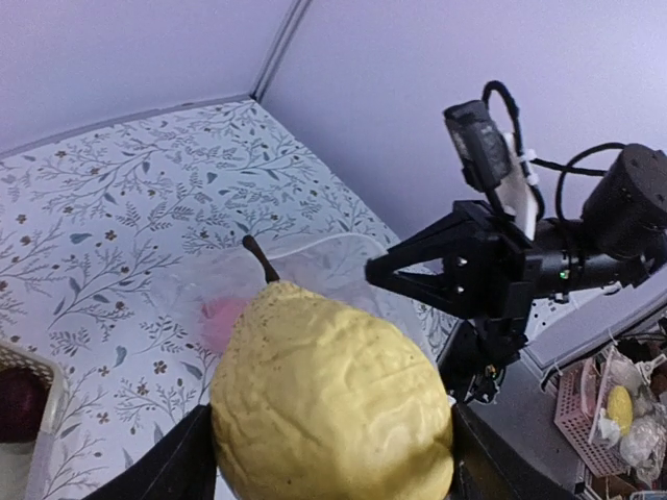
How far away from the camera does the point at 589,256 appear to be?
20.7cm

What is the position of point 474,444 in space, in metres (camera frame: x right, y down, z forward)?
(0.034, 0.047, 0.071)

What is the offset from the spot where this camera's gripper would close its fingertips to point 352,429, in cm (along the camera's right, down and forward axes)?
(0.4, -1.3, -2.6)

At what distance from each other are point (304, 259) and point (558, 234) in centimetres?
42.3

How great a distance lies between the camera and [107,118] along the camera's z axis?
1.811ft

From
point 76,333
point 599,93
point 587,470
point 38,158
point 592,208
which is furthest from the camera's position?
point 587,470

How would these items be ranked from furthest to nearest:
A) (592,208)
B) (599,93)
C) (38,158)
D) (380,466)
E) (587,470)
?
(587,470) > (599,93) > (38,158) > (592,208) > (380,466)

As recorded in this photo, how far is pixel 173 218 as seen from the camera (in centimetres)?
50.6

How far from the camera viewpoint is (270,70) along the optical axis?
82.4 centimetres

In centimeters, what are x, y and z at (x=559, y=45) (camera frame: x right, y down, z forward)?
(40.6, -35.4, 47.0)

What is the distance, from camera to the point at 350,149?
2.647 feet

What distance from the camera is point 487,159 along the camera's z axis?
0.625 ft

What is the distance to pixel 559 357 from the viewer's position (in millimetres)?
700

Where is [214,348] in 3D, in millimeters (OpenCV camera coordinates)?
(-146, 130, 418)

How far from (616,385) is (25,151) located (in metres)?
1.25

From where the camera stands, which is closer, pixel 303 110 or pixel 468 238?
pixel 468 238

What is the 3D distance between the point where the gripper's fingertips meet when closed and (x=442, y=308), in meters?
0.16

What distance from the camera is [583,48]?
1.464 ft

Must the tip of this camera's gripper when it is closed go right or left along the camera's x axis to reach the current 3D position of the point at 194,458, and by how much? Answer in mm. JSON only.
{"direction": "left", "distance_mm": 34}

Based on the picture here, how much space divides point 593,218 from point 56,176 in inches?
25.66

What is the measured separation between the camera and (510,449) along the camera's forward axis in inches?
2.56

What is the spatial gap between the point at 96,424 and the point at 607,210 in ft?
1.61

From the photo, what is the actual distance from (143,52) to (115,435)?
1.977 ft

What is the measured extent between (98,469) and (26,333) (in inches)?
6.87

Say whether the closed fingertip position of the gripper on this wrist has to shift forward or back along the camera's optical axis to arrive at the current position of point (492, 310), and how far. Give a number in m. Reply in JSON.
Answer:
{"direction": "forward", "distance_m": 0.117}

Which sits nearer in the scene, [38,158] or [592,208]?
[592,208]

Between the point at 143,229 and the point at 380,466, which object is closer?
the point at 380,466
